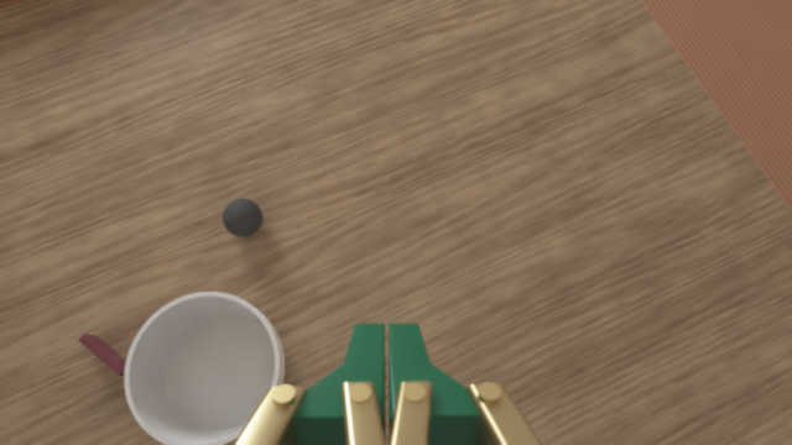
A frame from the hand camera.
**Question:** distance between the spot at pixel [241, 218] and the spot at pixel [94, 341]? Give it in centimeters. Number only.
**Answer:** 17.9

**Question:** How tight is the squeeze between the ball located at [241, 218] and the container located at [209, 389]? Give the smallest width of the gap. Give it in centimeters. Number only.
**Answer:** 6.7

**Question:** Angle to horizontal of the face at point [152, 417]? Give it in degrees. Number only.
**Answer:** 87

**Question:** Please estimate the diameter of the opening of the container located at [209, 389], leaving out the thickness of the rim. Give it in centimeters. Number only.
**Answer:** 12.4

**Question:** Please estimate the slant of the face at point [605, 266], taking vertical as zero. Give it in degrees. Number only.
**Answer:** 90

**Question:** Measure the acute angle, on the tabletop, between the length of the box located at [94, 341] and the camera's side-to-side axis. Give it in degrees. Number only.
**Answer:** 37

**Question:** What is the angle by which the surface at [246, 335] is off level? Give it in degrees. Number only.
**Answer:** 0

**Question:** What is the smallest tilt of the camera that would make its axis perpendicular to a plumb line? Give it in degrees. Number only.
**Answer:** 73

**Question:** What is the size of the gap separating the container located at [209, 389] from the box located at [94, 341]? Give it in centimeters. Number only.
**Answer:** 1.9

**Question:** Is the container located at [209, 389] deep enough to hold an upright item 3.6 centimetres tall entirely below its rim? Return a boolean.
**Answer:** True

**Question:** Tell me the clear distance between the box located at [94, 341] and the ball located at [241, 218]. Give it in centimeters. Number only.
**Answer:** 15.7

